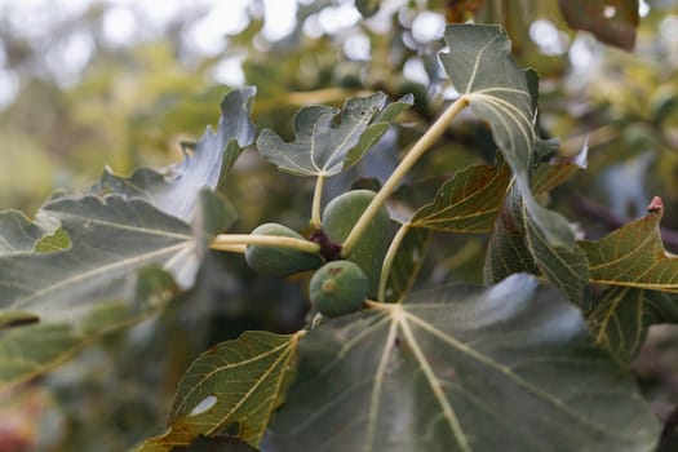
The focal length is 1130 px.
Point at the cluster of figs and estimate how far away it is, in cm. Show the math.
Pixel: (328, 262)
Edges: (252, 269), (388, 242)
Size in the image = sqrt((388 - 252)**2 + (269 - 242)**2) = 139 px
Real size ~ 5.7 cm
Depth = focal length * real size / size in the image = 1130 * 5.7 / 139 = 46.3 cm
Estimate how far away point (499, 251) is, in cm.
50.4
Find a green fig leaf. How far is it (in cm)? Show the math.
Pixel: (501, 107)
Edges: (465, 25), (563, 247)
Size in the image = sqrt((563 - 465)**2 + (247 - 25)**2) = 243 px
Real size ~ 10.3 cm
Depth = focal length * real size / size in the image = 1130 * 10.3 / 243 = 47.9 cm
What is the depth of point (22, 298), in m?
0.431
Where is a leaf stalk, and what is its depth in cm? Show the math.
Pixel: (403, 171)
Edges: (341, 255), (462, 96)
Size in the image = sqrt((462 - 341)**2 + (255 - 96)**2) = 200 px
Real size ~ 8.3 cm
Depth = focal length * real size / size in the image = 1130 * 8.3 / 200 = 46.9 cm
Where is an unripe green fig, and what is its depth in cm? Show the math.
Pixel: (368, 239)
Edges: (344, 194), (376, 295)
Size in the image = sqrt((376 - 344)**2 + (295 - 194)**2) = 106 px
Real size ~ 4.6 cm
Depth = focal length * real size / size in the image = 1130 * 4.6 / 106 = 49.0 cm
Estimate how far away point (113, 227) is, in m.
0.459
